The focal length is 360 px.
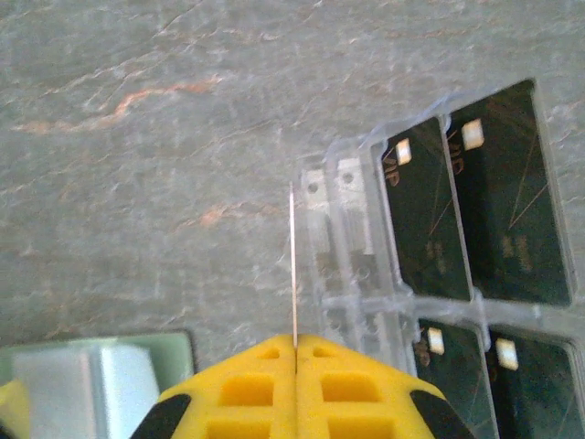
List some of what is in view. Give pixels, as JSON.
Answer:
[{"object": "clear tray", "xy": [365, 273]}]

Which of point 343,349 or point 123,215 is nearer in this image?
point 343,349

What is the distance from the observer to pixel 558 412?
0.14 meters

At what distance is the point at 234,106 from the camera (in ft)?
0.88

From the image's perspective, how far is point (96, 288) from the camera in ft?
0.92

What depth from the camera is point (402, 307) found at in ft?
0.65

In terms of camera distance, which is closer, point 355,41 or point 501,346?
point 501,346

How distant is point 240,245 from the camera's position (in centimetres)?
26.5

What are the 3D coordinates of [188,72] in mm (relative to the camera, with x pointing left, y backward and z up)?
(82, -273, 110)

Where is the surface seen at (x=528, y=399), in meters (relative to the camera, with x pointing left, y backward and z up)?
(-0.097, -0.148, -0.076)

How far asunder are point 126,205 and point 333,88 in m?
0.18

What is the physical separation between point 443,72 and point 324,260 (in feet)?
0.51

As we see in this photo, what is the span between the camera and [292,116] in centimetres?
26.2

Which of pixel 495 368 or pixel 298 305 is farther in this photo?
pixel 298 305

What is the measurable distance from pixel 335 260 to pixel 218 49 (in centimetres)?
18.1

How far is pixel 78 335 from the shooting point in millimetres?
280

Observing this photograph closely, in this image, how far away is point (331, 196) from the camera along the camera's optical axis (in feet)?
0.84

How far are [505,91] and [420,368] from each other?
143 millimetres
